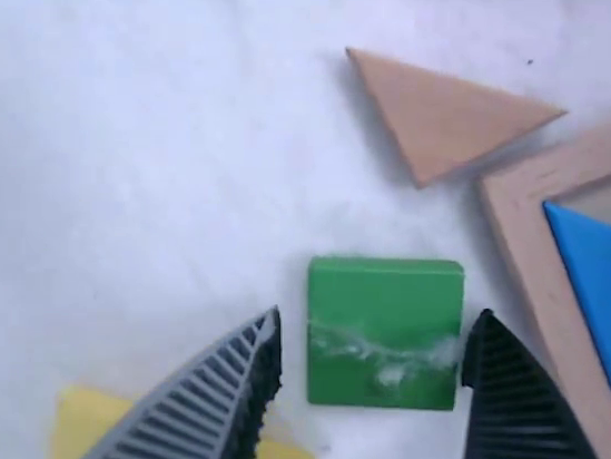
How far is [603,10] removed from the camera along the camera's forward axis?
4.24 inches

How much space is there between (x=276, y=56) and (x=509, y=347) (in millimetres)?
82

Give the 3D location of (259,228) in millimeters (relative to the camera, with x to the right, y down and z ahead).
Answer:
(-11, 0, 125)

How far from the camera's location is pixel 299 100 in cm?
11.8

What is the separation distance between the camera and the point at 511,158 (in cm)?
11.5

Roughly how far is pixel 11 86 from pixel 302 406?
109 mm

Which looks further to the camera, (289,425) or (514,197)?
(289,425)

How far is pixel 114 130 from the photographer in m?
0.125

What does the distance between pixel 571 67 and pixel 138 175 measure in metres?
0.103

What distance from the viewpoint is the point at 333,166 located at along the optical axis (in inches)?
4.72

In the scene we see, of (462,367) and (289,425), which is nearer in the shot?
(462,367)

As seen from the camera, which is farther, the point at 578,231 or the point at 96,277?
the point at 96,277

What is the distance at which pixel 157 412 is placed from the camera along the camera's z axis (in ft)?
0.297

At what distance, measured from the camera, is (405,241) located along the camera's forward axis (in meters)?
0.121

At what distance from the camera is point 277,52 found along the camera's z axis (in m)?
0.117

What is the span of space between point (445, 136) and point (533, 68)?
0.083 feet

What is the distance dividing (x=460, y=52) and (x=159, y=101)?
0.070 m

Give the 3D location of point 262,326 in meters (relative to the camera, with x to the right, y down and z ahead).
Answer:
(-0.010, 0.022, 0.115)

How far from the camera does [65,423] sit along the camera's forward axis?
0.133 meters

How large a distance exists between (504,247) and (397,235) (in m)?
0.024

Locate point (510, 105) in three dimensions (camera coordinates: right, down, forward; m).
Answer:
(0.043, -0.026, 0.107)
